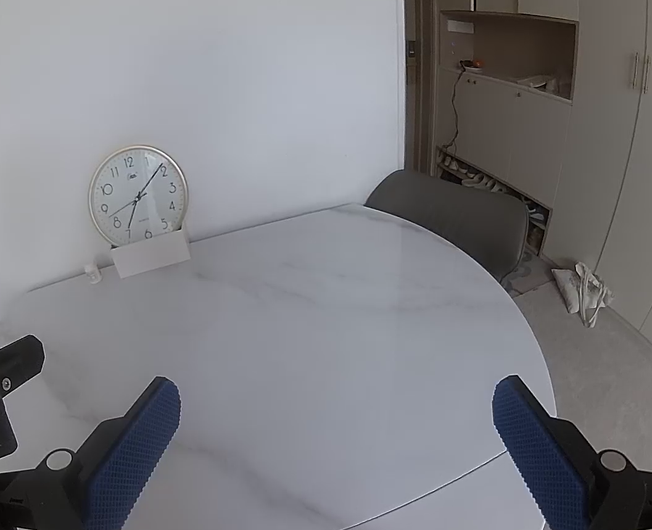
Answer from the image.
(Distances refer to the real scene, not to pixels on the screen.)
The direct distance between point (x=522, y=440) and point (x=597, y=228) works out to 199 cm.
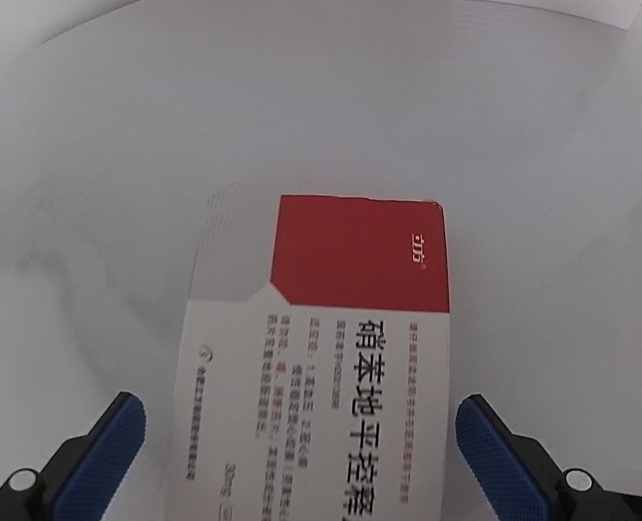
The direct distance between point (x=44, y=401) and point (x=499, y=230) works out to 21 cm.
